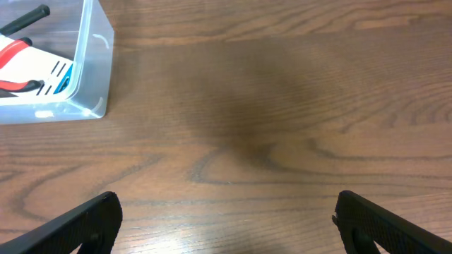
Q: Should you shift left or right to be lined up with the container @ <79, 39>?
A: left
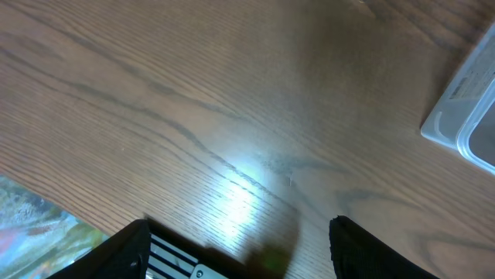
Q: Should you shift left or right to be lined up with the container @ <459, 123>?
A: right
